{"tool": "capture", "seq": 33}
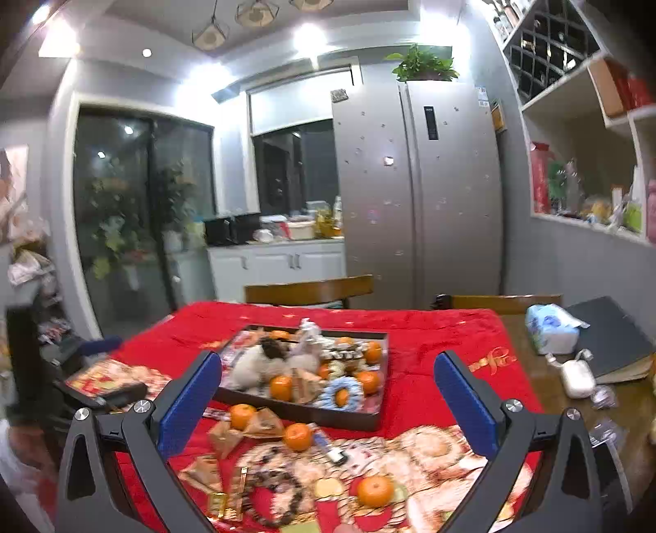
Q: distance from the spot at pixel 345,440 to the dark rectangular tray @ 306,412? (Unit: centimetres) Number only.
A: 6.5
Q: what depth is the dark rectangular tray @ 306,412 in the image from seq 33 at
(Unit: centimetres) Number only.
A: 30.7
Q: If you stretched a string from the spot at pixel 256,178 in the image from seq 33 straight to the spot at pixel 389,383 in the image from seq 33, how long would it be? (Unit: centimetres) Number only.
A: 242.9
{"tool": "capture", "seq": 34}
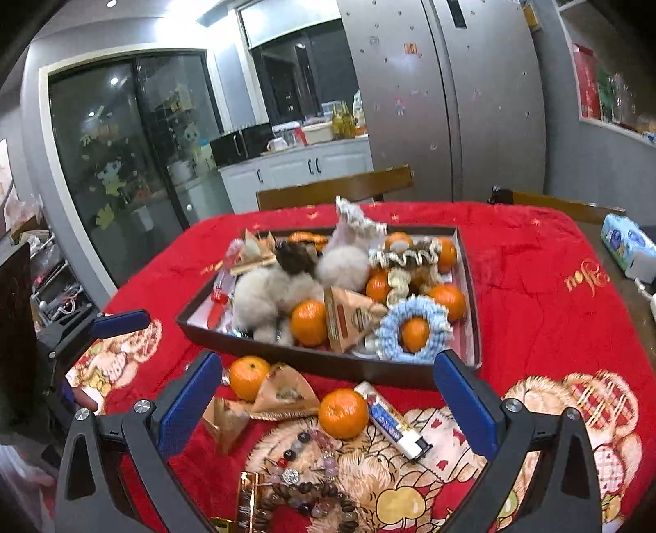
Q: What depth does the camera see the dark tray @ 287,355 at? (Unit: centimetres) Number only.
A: 20.6
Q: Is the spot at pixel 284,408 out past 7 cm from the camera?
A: Yes
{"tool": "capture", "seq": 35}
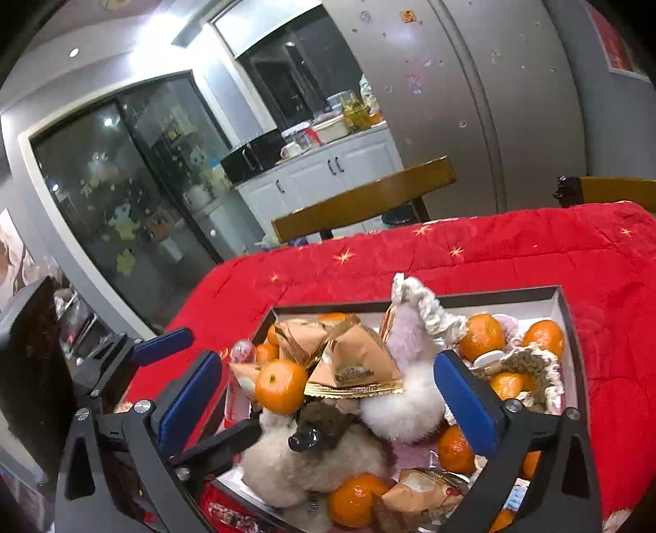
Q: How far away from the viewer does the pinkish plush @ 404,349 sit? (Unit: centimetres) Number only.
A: 14.5
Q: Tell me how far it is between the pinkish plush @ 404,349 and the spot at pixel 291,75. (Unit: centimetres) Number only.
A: 216.7
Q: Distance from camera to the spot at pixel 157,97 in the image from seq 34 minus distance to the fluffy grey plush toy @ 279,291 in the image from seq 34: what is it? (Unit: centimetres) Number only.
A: 102.5
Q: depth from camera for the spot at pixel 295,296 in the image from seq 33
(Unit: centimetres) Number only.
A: 98.0
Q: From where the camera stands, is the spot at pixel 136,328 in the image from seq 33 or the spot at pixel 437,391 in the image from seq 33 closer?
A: spot at pixel 437,391 in the image from seq 33
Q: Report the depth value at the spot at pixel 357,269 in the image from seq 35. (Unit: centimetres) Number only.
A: 35.5
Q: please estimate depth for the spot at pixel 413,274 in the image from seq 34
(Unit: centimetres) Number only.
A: 22.3
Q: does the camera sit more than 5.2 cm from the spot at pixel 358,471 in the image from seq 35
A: Yes
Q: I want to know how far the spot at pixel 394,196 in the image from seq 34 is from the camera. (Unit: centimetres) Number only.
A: 120.9
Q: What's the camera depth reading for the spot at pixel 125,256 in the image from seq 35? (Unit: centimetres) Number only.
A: 122.8
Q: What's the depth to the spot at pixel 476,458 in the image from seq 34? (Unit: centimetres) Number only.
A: 12.0
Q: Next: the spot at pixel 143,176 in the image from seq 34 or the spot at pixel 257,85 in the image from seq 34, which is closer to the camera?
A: spot at pixel 143,176 in the image from seq 34
